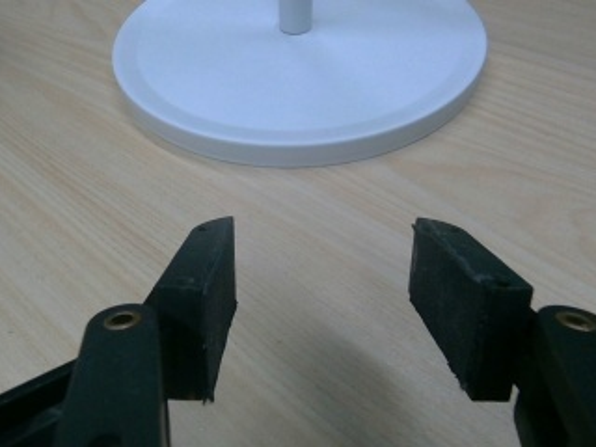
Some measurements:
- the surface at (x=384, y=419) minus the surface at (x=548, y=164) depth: -6 centimetres
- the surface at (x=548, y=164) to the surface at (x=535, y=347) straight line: 14 centimetres
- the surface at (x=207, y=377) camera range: 7 centimetres
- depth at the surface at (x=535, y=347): 7 centimetres
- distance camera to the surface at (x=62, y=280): 15 centimetres
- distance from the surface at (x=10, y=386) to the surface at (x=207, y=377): 9 centimetres
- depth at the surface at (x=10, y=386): 12 centimetres
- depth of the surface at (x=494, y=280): 7 centimetres
